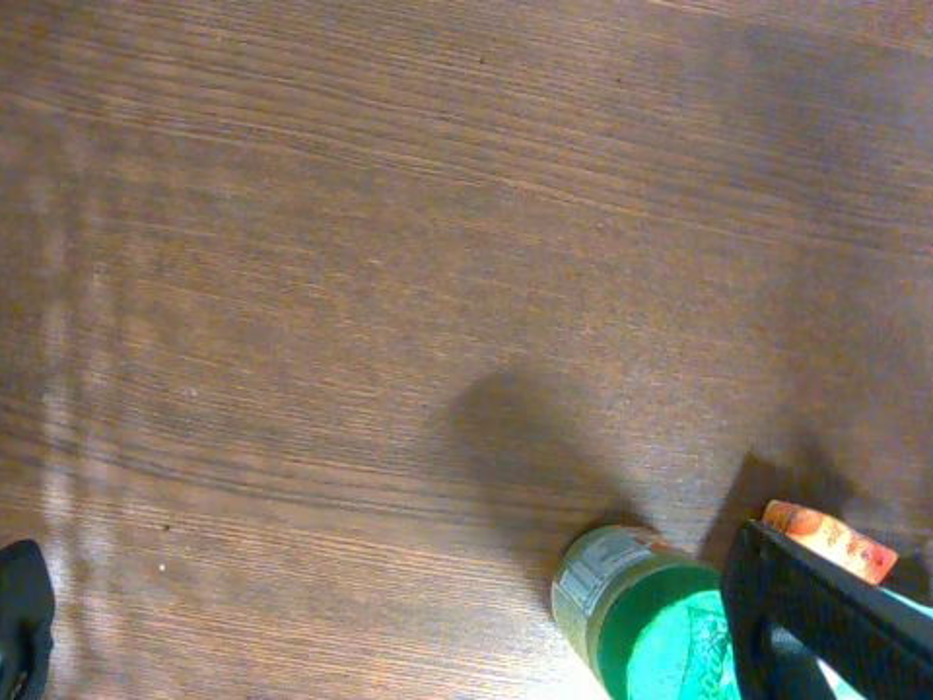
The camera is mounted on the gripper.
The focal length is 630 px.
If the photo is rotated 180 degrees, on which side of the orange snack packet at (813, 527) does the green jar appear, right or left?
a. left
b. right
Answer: b
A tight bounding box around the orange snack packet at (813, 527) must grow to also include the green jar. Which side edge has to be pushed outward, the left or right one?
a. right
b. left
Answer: b
